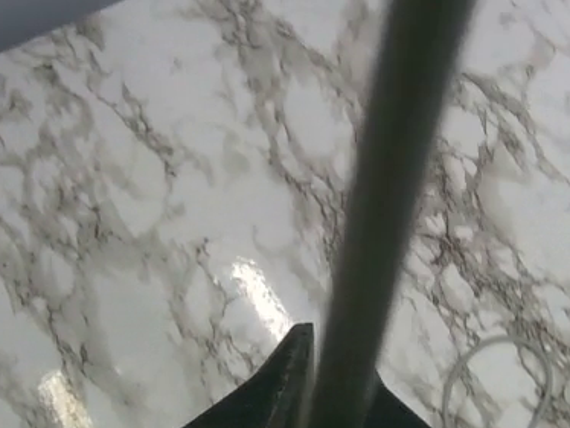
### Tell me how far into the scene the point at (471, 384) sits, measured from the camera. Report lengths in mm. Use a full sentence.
The distance between the camera and the point at (471, 384) comes out to 424mm.

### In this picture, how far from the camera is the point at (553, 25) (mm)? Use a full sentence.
From where the picture was taken, the point at (553, 25) is about 558mm away.

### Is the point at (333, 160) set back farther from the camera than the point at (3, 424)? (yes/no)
Yes

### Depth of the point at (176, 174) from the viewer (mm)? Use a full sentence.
The point at (176, 174) appears at a camera distance of 505mm.

